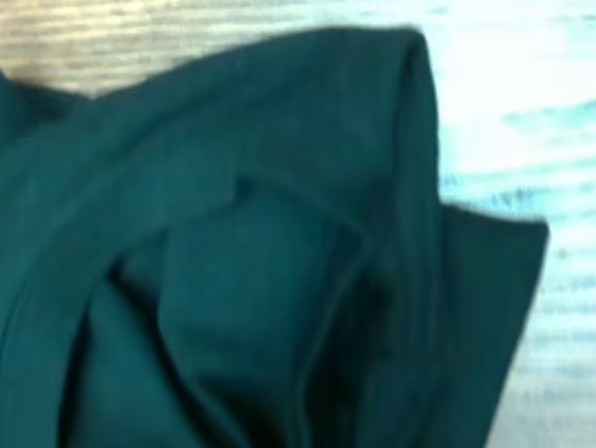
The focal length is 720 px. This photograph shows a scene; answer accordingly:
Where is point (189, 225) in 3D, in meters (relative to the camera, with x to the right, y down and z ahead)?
(-0.035, 0.000, 0.228)

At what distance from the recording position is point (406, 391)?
0.730 feet

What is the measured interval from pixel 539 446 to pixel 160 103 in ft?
0.533

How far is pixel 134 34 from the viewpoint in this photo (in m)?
0.256

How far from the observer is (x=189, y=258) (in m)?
0.227

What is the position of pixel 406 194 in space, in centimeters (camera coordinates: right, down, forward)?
(3.3, -0.9, 22.3)

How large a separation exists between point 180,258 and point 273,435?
0.064 meters

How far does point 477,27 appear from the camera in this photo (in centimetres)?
23.8

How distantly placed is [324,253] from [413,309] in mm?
32

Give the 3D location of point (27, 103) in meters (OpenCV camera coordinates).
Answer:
(-0.092, -0.041, 0.240)

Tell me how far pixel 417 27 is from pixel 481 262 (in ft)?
0.260

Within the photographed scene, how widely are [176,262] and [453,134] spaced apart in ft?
0.323

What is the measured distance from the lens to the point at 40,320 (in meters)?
0.225

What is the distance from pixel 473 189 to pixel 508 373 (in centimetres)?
6.0

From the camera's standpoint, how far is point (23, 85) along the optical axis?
24.7 cm

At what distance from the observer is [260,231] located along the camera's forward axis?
226 mm

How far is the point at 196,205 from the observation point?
226 mm

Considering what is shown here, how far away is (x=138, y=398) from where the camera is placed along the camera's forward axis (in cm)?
22.8
